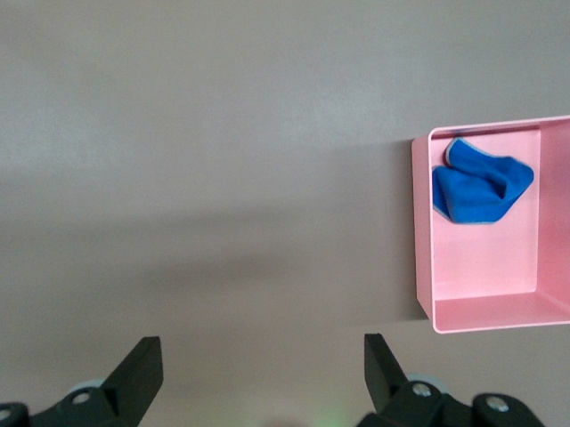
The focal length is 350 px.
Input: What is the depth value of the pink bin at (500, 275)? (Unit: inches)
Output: 24.8in
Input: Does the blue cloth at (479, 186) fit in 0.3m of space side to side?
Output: yes
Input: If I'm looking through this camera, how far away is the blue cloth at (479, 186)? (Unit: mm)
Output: 549mm
